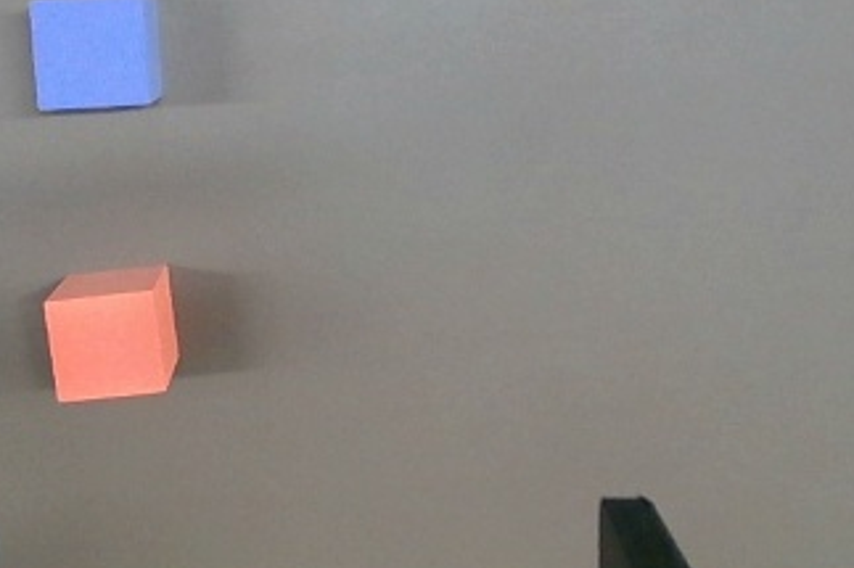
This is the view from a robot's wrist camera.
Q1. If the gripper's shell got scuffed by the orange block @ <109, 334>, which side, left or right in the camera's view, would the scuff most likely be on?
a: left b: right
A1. a

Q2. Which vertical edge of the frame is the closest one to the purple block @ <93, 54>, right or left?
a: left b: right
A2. a

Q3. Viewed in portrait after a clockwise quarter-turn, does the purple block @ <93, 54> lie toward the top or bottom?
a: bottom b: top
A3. b

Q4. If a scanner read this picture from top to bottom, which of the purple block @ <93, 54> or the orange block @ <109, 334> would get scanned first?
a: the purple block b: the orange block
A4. a

